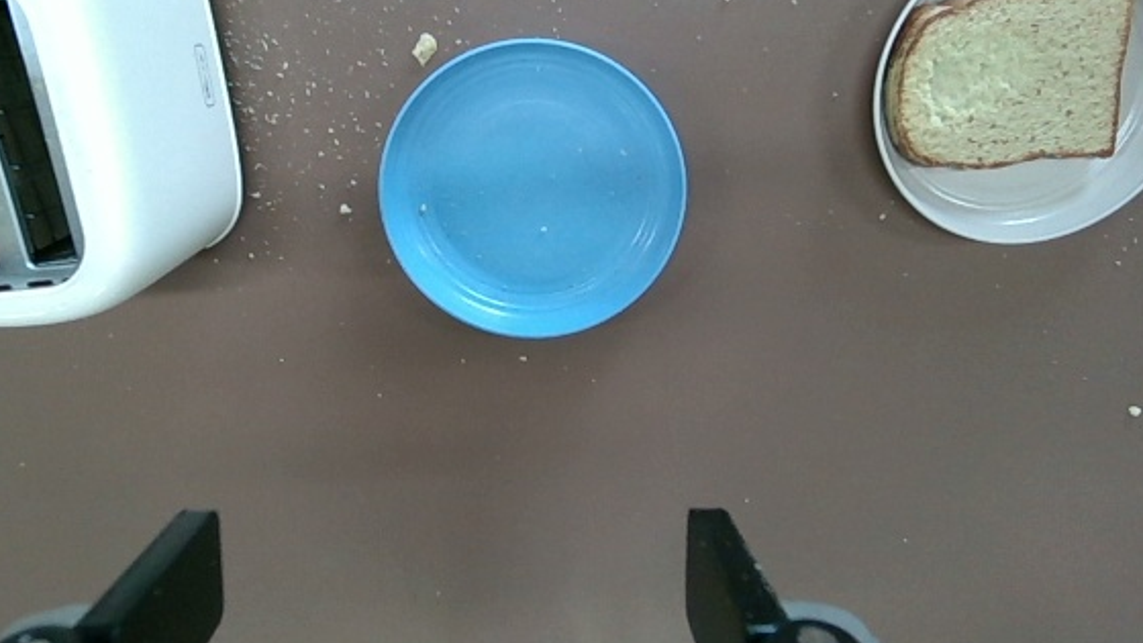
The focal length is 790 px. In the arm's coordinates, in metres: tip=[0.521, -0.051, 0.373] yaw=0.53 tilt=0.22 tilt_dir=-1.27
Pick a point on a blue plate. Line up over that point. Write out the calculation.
Blue plate: at (533, 168)
Spot straight below the gripper: (518, 152)
Offset right in the picture ≈ 0.010 m
Offset up in the picture ≈ -0.011 m
Picture right, in the arm's axes = (cos(yaw), sin(yaw)) = (cos(0.53), sin(0.53)) = (0.863, 0.506)
Picture up, in the arm's axes = (-sin(yaw), cos(yaw)) = (-0.506, 0.863)
Move = offset right × picture right + offset up × picture up = 0.010 × (0.863, 0.506) + (-0.011) × (-0.506, 0.863) = (0.014, -0.004) m
Target = tip + move = (0.521, -0.051) + (0.014, -0.004) = (0.535, -0.055) m
Distance to move = √(0.014² + (-0.004)²) = 0.015 m
Already lined up (within 0.02 m)? 0.015 < 0.02, so yes
